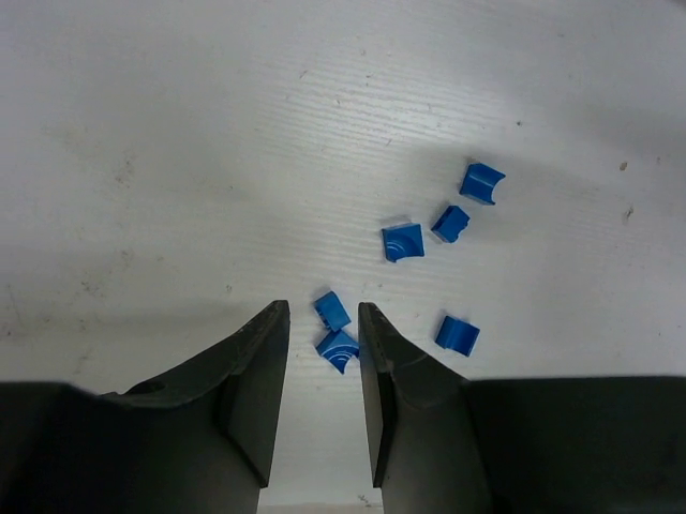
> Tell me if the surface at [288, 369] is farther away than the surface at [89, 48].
Yes.
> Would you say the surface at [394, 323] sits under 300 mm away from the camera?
Yes.
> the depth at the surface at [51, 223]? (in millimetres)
164 mm.
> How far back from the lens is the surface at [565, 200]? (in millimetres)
222 mm.
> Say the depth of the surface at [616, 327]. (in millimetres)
244 mm.
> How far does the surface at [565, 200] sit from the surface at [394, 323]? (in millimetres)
113 mm.
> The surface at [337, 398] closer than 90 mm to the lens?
No.
